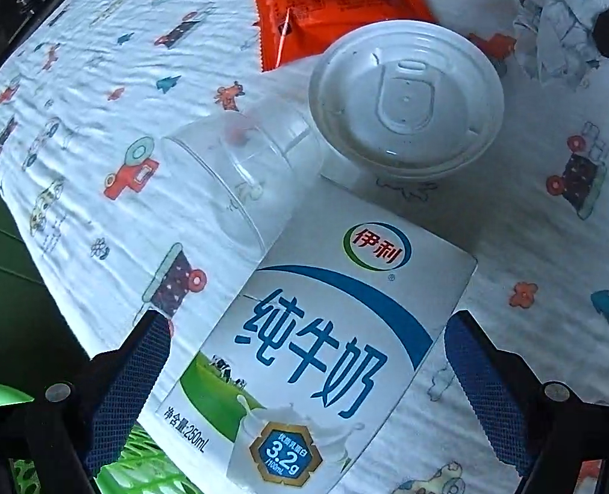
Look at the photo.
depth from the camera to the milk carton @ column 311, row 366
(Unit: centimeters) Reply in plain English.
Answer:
The distance from the camera to the milk carton @ column 311, row 366 is 11 cm.
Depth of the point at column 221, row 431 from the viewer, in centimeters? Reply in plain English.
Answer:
From where the picture was taken, the point at column 221, row 431 is about 11 cm away.
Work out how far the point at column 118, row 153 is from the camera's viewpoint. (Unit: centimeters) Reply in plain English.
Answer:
The distance from the camera to the point at column 118, row 153 comes out to 22 cm.
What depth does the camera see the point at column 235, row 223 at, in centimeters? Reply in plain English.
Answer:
From where the picture was taken, the point at column 235, row 223 is about 18 cm away.
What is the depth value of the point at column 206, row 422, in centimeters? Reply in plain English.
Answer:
The range from the camera to the point at column 206, row 422 is 11 cm.
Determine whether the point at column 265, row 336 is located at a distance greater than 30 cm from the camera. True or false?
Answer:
False
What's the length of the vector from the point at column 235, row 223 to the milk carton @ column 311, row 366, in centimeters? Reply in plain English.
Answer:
Measured in 3D, the distance from the point at column 235, row 223 to the milk carton @ column 311, row 366 is 9 cm.
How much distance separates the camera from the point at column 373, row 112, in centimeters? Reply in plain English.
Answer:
The camera sees the point at column 373, row 112 at a depth of 18 cm.
